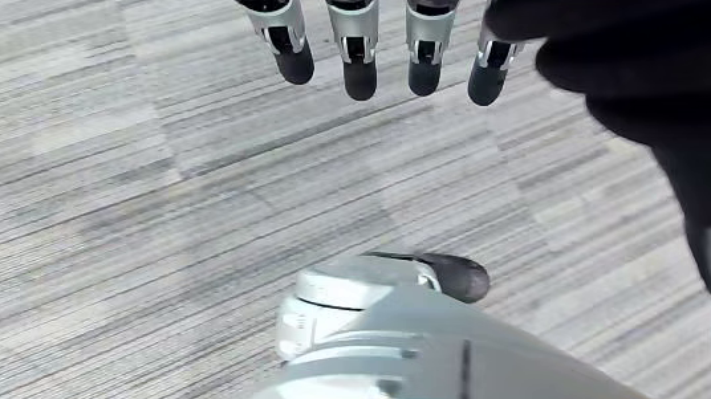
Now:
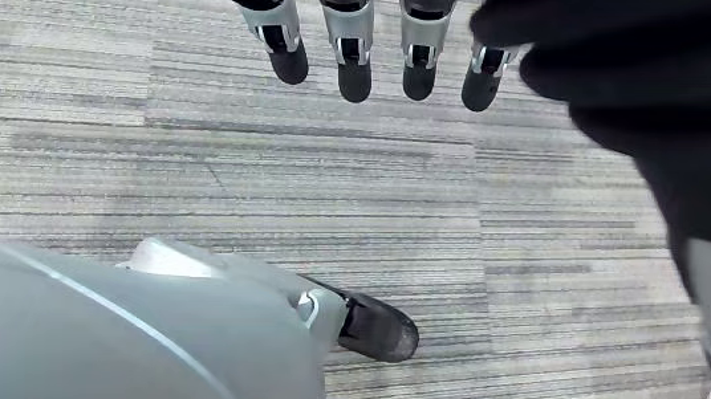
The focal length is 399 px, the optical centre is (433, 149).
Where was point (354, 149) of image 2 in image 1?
[366, 127]
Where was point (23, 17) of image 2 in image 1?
[32, 127]
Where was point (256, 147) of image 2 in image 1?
[283, 161]
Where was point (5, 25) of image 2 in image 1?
[21, 141]
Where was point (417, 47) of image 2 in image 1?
[422, 42]
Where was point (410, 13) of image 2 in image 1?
on the gripper
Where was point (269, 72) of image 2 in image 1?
[266, 90]
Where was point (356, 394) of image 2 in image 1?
hidden
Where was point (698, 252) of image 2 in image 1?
on the gripper
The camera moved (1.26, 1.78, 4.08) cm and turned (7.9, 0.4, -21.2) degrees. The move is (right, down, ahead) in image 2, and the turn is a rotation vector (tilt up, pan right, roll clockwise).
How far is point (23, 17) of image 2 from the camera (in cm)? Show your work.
In image 1: (32, 127)
Lens distortion: small
With the camera's turn undone = (32, 127) rotated by (-7.9, -0.4, 21.2) degrees = (60, 39)
Parallax in x = 60 - 23 = 37 px
Pixels from centre = 60 - 433 = -373 px
Depth = (focal length × move right - pixels from centre × move ahead) / parallax = (399 × 1.26 - (-373) × 4.08) / 37 = (502.74 - (-1521.84)) / 37 = 2024.58 / 37 = 54.7 cm
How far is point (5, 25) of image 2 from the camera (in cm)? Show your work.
In image 1: (21, 141)
Lens distortion: small
With the camera's turn undone = (21, 141) rotated by (-7.9, -0.4, 21.2) degrees = (44, 47)
Parallax in x = 44 - 5 = 39 px
Pixels from centre = 44 - 433 = -389 px
Depth = (focal length × move right - pixels from centre × move ahead) / parallax = (399 × 1.26 - (-389) × 4.08) / 39 = (502.74 - (-1587.12)) / 39 = 2089.86 / 39 = 53.6 cm
